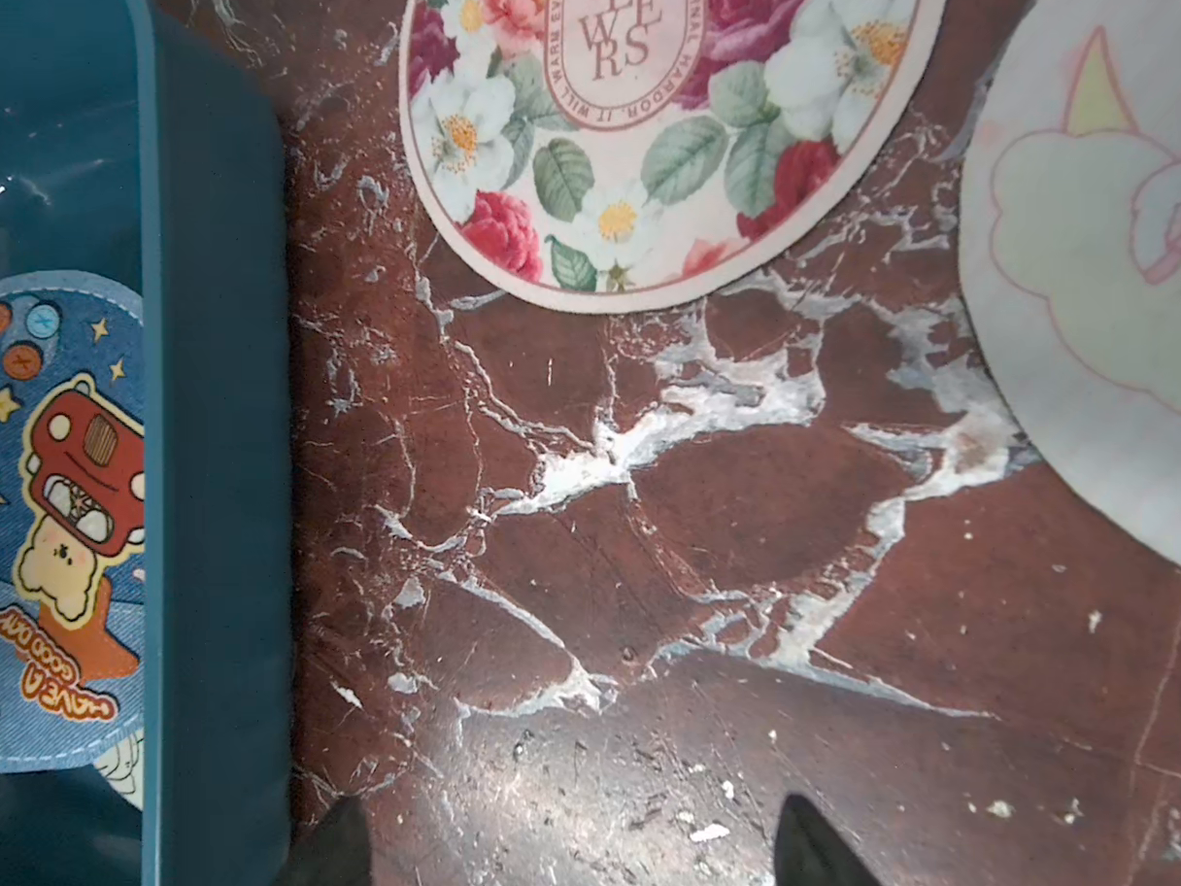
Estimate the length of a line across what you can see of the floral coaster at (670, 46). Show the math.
Actual size ~ 17.1 cm
Opposite edges: (401, 97), (908, 97)
Apparent size = 908 - 401 = 507 px
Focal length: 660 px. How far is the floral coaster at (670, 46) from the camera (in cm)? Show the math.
Distance from the camera = focal length * actual size / apparent size = 660 * 17.1 / 507 = 22.3 cm
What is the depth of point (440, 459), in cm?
24.0
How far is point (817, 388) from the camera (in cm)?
18.7
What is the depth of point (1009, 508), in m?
0.168
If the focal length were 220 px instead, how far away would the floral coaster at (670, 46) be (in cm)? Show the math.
Distance from the camera = focal length * actual size / apparent size = 220 * 17.1 / 507 = 7.4 cm
